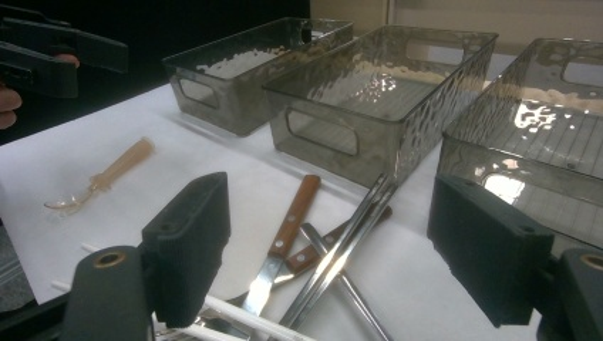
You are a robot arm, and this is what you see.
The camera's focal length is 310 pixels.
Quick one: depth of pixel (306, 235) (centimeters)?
24.4

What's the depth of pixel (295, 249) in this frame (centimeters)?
24.2

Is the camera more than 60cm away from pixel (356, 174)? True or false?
False.

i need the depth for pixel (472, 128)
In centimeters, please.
26.5

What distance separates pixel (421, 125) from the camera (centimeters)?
27.0

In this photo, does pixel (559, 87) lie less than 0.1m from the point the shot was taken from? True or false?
False.

